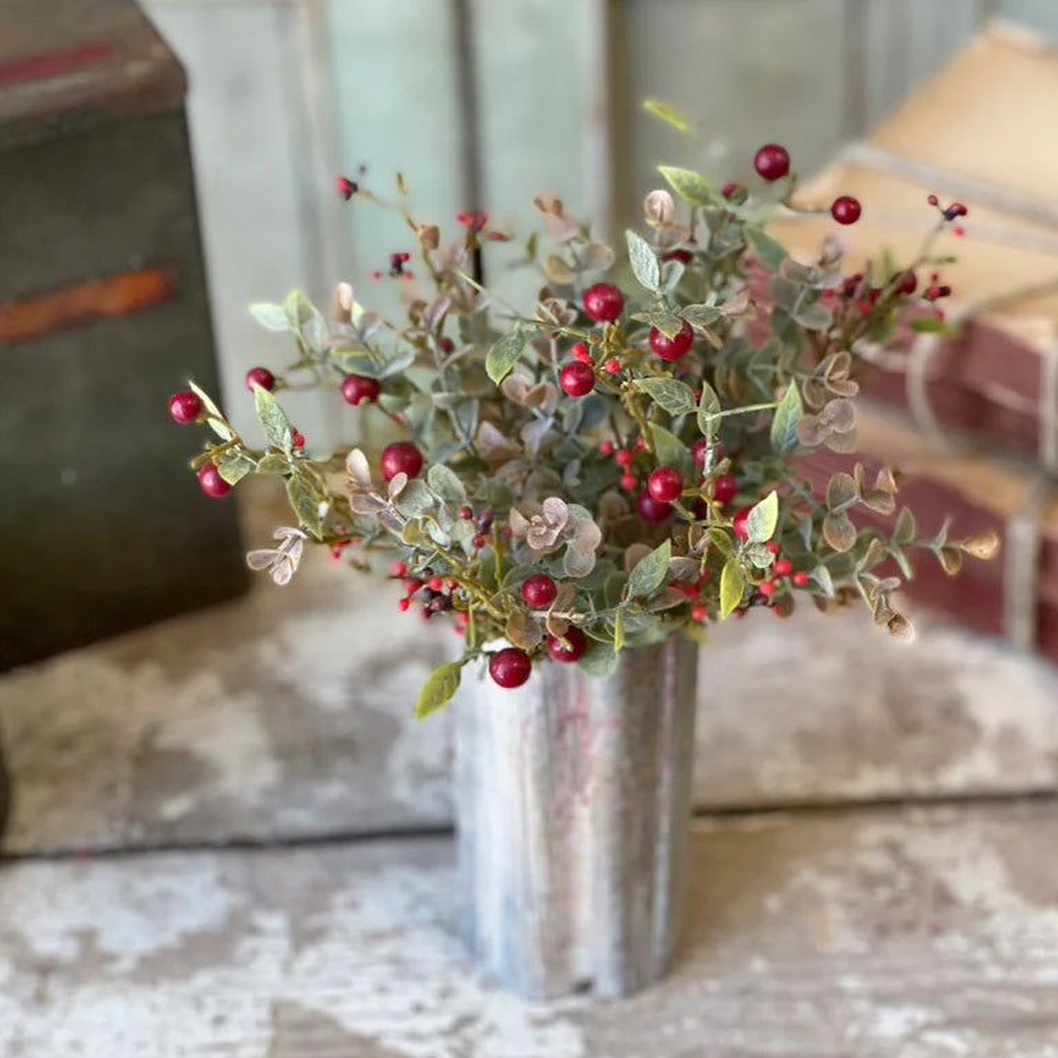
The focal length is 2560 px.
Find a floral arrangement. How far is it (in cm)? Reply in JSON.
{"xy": [596, 427], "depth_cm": 91.7}
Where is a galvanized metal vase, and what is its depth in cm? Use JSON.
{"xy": [578, 822], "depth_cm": 90.5}
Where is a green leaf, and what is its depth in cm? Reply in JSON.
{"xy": [787, 420], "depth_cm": 82.5}
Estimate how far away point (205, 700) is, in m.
1.119
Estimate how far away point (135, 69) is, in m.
1.033
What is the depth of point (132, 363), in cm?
109.6
